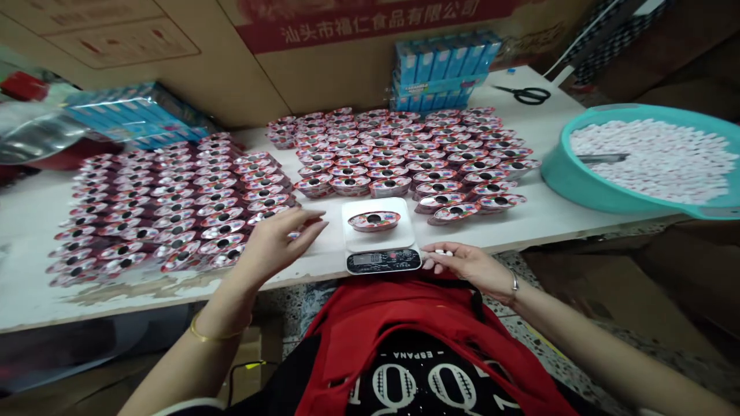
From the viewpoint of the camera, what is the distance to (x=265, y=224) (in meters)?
0.212

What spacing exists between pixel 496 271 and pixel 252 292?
29.7 centimetres

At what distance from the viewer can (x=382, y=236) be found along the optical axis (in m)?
0.358

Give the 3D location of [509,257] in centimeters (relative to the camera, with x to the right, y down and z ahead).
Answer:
(75.6, 34.6, 96.0)

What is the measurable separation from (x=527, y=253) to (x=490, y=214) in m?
0.808

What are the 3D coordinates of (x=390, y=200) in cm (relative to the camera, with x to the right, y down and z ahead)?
(5.0, -2.1, 39.5)

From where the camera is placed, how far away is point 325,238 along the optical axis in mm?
394

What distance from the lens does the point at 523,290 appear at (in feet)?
0.683

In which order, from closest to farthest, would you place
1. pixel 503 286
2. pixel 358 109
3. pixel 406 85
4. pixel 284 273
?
pixel 503 286, pixel 284 273, pixel 406 85, pixel 358 109

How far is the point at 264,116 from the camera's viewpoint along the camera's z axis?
546 mm

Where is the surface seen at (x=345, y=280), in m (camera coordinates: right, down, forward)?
(-0.051, 0.223, 0.420)

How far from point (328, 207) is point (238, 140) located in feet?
1.513

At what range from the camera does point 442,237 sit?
38.4 centimetres

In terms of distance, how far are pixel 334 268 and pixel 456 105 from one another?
0.653m

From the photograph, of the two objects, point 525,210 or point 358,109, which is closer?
point 525,210

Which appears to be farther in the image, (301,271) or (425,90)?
(425,90)

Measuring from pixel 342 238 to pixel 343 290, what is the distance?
14.9cm

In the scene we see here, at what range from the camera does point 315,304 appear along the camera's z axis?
39.4 cm

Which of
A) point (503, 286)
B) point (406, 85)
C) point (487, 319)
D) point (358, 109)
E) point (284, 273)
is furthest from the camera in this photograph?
point (358, 109)

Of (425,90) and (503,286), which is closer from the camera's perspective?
(503,286)

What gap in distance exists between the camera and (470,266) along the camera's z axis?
0.245 metres

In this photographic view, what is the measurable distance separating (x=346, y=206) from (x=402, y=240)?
153 millimetres

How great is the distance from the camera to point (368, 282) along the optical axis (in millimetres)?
405
